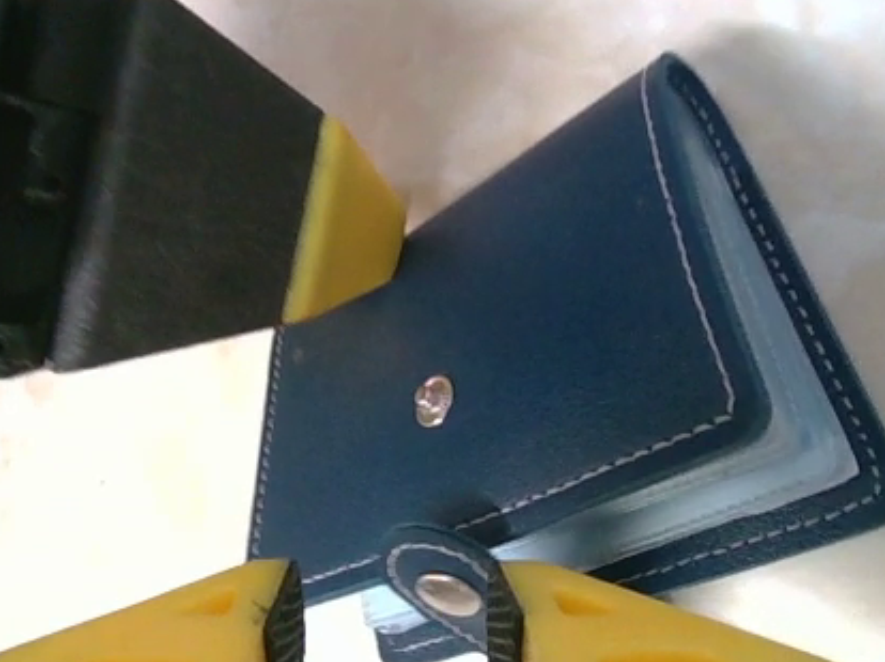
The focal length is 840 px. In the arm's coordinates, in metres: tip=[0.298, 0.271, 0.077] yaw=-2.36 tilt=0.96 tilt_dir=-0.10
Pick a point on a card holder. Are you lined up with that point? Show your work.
Card holder: at (659, 426)
Going straight down, the gripper lands at: (620, 565)
Error right in the picture ≈ 0.018 m
Error up in the picture ≈ 0.020 m
Picture right, in the arm's axes = (cos(yaw), sin(yaw)) = (cos(-2.36), sin(-2.36)) = (-0.710, -0.704)
Picture up, in the arm's axes = (-sin(yaw), cos(yaw)) = (0.704, -0.710)
Move = error right × picture right + error up × picture up = 0.018 × (-0.710, -0.704) + 0.020 × (0.704, -0.710) = (0.001, -0.027) m
New position = tip + move = (0.298, 0.271) + (0.001, -0.027) = (0.299, 0.244) m
Length of the move = √(0.001² + (-0.027)²) = 0.027 m
Lined up (within 0.02 m)? 0.027 ≥ 0.02, so no
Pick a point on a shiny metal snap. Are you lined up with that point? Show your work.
Shiny metal snap: at (445, 594)
Going straight down, the gripper lands at: (620, 565)
Error right in the picture ≈ -0.018 m
Error up in the picture ≈ -0.004 m
Picture right, in the arm's axes = (cos(yaw), sin(yaw)) = (cos(-2.36), sin(-2.36)) = (-0.710, -0.704)
Picture up, in the arm's axes = (-sin(yaw), cos(yaw)) = (0.704, -0.710)
Move = error right × picture right + error up × picture up = -0.018 × (-0.710, -0.704) + (-0.004) × (0.704, -0.710) = (0.010, 0.016) m
New position = tip + move = (0.298, 0.271) + (0.010, 0.016) = (0.308, 0.287) m
Length of the move = √(0.010² + 0.016²) = 0.019 m
Lined up (within 0.02 m)? 0.019 < 0.02, so yes
